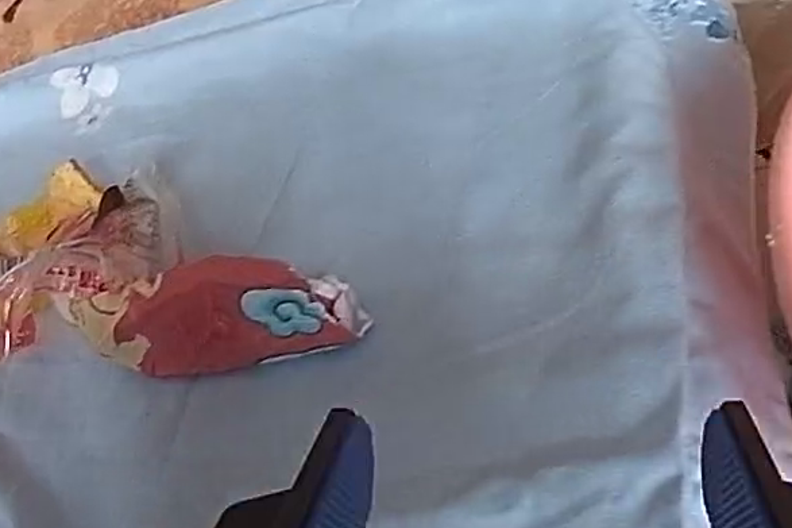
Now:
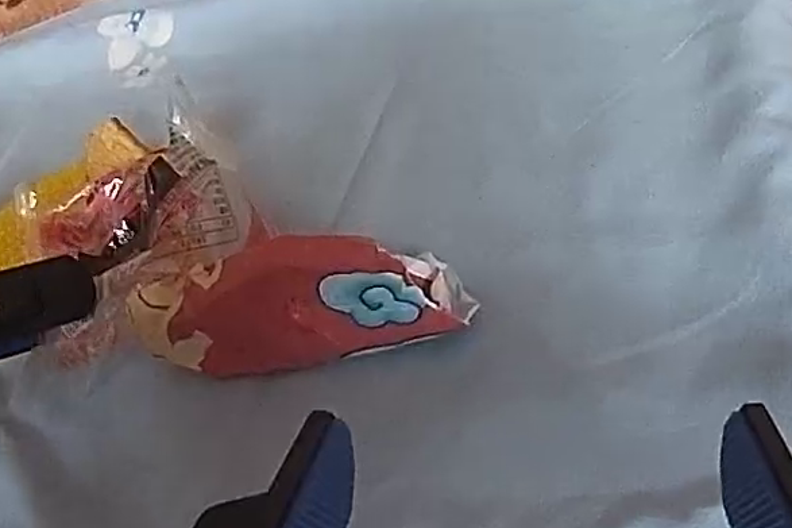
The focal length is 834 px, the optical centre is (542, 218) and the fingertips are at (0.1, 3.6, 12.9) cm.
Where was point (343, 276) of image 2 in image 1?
[260, 291]
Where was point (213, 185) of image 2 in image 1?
[152, 221]
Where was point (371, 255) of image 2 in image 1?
[284, 275]
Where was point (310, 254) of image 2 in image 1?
[233, 272]
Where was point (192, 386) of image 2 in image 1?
[133, 386]
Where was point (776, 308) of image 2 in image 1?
[613, 305]
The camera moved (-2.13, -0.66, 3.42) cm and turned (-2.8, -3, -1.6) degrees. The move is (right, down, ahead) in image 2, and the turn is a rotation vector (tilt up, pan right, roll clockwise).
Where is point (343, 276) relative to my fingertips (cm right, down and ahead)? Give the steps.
Same point in image 1: (260, 291)
Lens distortion: too large to triangulate
Depth ≈ 18.1 cm
Right of the camera = (x - centre x) × depth / focal length = (343 - 542) × 18.1 / 834 = -4.3 cm
Down from the camera = (y - centre y) × depth / focal length = (276 - 218) × 18.1 / 834 = 1.3 cm
Offset = (right, down, depth) - fingertips = (-4.3, 1.3, 18.1) - (0.1, 3.6, 12.9) = (-4.4, -2.3, 5.2) cm
Is that point where the fingertips would close? no
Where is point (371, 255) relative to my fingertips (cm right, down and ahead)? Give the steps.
Same point in image 1: (284, 275)
Lens distortion: too large to triangulate
Depth ≈ 18.1 cm
Right of the camera = (x - centre x) × depth / focal length = (371 - 542) × 18.1 / 834 = -3.7 cm
Down from the camera = (y - centre y) × depth / focal length = (255 - 218) × 18.1 / 834 = 0.8 cm
Offset = (right, down, depth) - fingertips = (-3.7, 0.8, 18.1) - (0.1, 3.6, 12.9) = (-3.8, -2.8, 5.2) cm
Is that point where the fingertips would close? no
